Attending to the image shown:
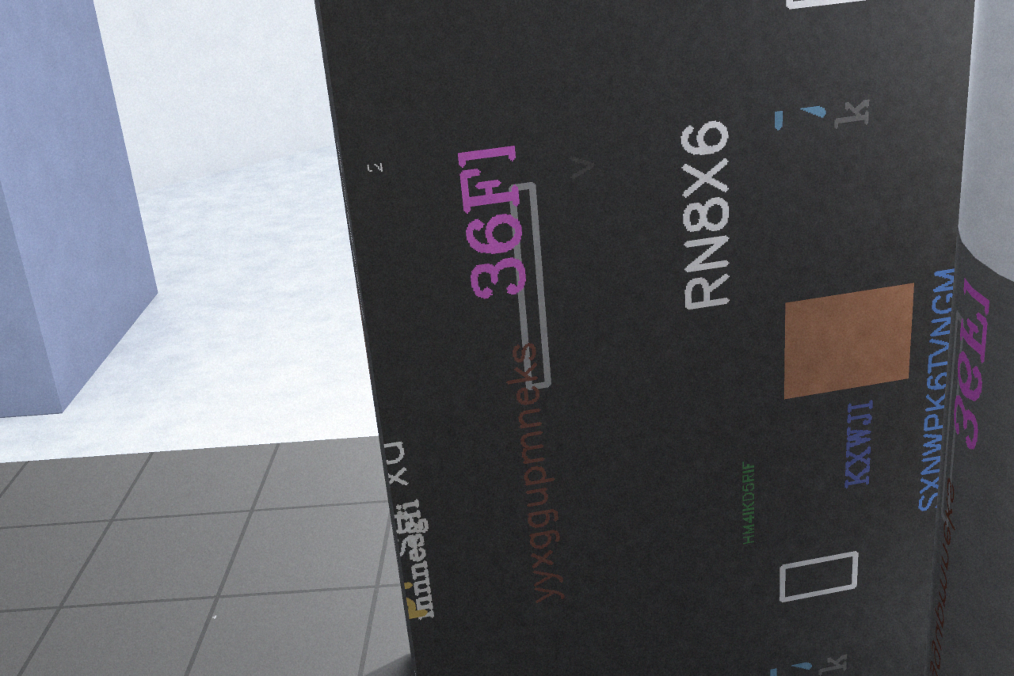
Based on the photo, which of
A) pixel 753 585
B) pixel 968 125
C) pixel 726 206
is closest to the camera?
pixel 968 125

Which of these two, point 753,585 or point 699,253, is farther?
point 753,585

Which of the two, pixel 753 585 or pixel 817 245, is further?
pixel 753 585

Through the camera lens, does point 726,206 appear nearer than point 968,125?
No

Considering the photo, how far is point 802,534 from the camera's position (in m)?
0.286

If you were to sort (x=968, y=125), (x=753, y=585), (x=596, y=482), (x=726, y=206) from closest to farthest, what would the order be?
1. (x=968, y=125)
2. (x=726, y=206)
3. (x=596, y=482)
4. (x=753, y=585)

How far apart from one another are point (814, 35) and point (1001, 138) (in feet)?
0.257

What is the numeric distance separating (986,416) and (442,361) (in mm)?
113

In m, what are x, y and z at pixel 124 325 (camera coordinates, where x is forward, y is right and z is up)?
(2.352, -0.786, 0.025)

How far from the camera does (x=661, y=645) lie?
29.1cm

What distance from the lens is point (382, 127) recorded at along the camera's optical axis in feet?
0.747

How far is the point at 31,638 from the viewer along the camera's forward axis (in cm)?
36.8

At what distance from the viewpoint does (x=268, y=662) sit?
34.6cm

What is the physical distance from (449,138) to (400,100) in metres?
0.013

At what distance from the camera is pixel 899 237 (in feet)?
0.849

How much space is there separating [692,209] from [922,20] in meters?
0.062

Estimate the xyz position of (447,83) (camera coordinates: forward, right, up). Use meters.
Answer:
(0.227, -0.012, 0.051)

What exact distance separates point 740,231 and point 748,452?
0.056 metres

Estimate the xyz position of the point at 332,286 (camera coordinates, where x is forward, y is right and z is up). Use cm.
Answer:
(252.1, -38.5, 11.4)

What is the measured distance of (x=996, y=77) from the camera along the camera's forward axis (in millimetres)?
167

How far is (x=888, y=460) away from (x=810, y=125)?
0.293ft

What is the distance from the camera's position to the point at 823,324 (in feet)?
0.866

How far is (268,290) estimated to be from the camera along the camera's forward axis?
99.52 inches
